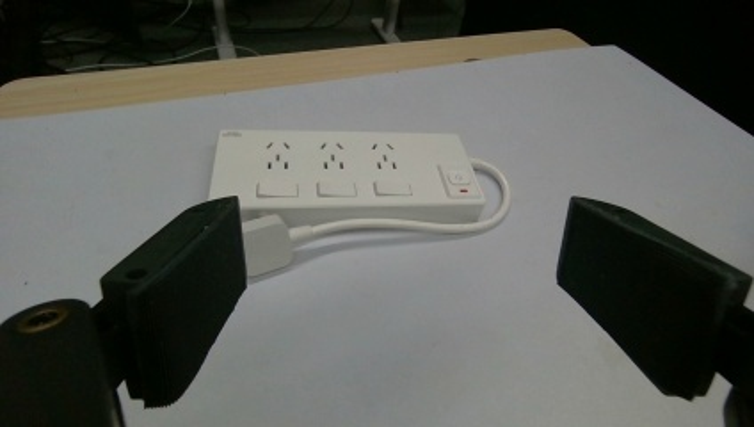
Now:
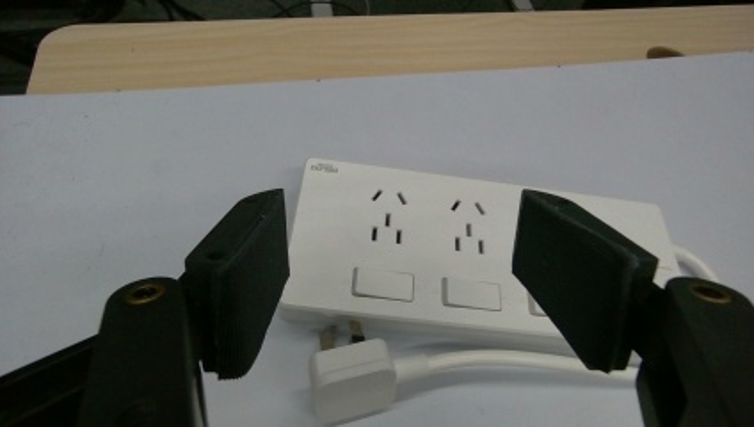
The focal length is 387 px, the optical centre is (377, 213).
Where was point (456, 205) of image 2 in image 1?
[323, 146]
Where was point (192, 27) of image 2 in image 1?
[124, 73]
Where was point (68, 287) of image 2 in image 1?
[50, 229]
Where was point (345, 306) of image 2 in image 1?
[253, 204]
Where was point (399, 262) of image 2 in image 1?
[287, 177]
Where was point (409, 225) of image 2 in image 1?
[293, 158]
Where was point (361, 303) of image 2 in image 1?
[263, 200]
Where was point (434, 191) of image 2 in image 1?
[308, 140]
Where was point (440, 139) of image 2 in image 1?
[316, 120]
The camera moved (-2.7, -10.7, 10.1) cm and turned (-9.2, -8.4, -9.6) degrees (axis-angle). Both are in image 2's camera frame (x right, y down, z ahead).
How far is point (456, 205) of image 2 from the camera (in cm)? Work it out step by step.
Match in image 1: (323, 146)
Lens distortion: small
Without the rotation = (323, 146) rotated by (9.2, 8.4, 9.6) degrees = (397, 77)
Disparity in y = 77 − 205 = -128 px
Pixels from centre = 77 − 213 = -136 px
Depth = (focal length × move down − pixels from centre × move ahead) ÷ disparity = (387 × (-10.7) − (-136) × 10.1) ÷ (-128) = (-4140.9 − (-1373.6)) ÷ (-128) = -2767.3 ÷ (-128) = 21.6 cm
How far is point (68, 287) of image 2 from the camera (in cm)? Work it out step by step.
Match in image 1: (50, 229)
Lens distortion: small
Without the rotation = (50, 229) rotated by (9.2, 8.4, 9.6) degrees = (139, 123)
Disparity in y = 123 − 287 = -164 px
Pixels from centre = 123 − 213 = -90 px
Depth = (focal length × move down − pixels from centre × move ahead) ÷ disparity = (387 × (-10.7) − (-90) × 10.1) ÷ (-164) = (-4140.9 − (-909)) ÷ (-164) = -3231.9 ÷ (-164) = 19.7 cm
